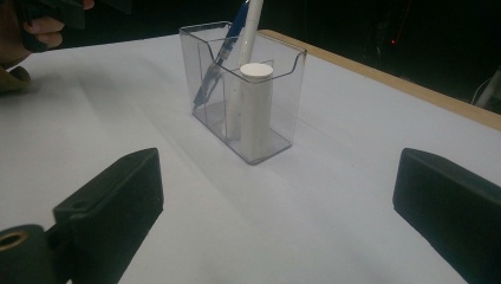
The depth of the white cylinder seen at (256, 89) is 20 cm.
The camera is separated from the white plastic marker seen at (234, 97) by 22 cm.
At full length, the white cylinder seen at (256, 89) measures close to 9 cm.
